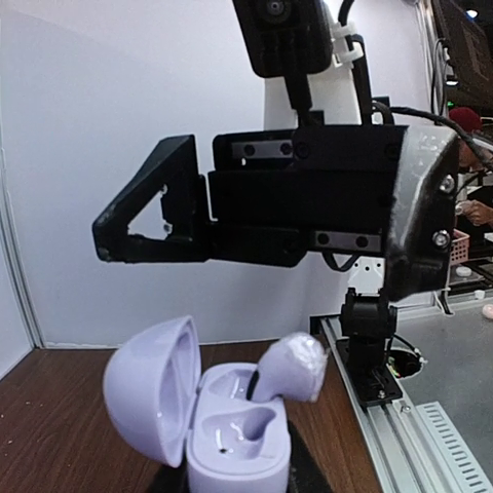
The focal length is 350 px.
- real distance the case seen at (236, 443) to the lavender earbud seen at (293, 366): 22 mm
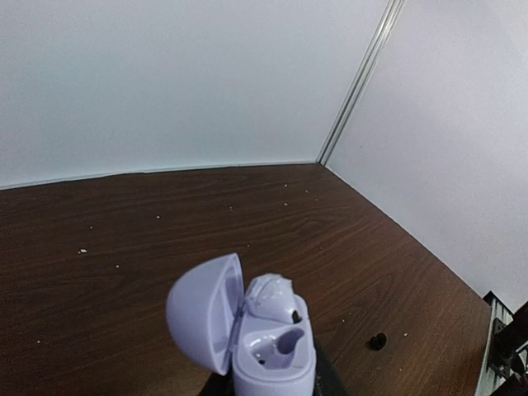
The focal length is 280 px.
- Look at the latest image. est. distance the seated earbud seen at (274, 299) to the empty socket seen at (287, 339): 12 mm
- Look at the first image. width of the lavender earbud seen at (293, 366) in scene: 16 mm
